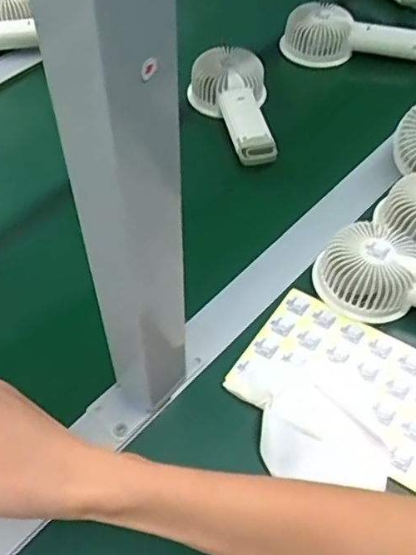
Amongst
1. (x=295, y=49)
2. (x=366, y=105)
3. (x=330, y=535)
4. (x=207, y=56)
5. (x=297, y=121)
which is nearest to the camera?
(x=330, y=535)

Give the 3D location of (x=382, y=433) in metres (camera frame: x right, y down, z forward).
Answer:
(0.130, 0.116, 0.437)

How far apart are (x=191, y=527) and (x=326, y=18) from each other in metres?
0.637

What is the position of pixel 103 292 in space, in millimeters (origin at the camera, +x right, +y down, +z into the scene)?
(-65, 9, 363)

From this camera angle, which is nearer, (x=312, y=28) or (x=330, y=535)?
(x=330, y=535)

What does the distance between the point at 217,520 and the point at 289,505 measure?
0.040 m

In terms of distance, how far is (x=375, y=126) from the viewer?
2.938 feet

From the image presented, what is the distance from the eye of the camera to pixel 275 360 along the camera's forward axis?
47.5 centimetres

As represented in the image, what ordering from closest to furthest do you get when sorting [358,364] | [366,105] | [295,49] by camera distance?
[358,364], [295,49], [366,105]

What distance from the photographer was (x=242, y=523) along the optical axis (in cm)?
31.4

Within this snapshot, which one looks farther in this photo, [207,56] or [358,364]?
[207,56]

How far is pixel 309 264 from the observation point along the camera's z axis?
21.24 inches

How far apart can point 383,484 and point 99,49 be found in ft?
1.131

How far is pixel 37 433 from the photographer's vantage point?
1.059ft

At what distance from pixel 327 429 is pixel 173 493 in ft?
0.534

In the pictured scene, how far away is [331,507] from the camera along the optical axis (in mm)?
316

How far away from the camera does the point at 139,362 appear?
39.7 centimetres

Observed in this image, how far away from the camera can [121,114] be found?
245 millimetres

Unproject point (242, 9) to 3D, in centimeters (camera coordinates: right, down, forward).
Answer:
(6.1, -47.9, 109.6)

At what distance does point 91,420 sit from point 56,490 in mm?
132

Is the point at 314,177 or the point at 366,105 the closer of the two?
the point at 366,105

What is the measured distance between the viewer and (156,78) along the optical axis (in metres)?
0.249

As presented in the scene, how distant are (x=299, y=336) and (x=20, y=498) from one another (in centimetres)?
26.4
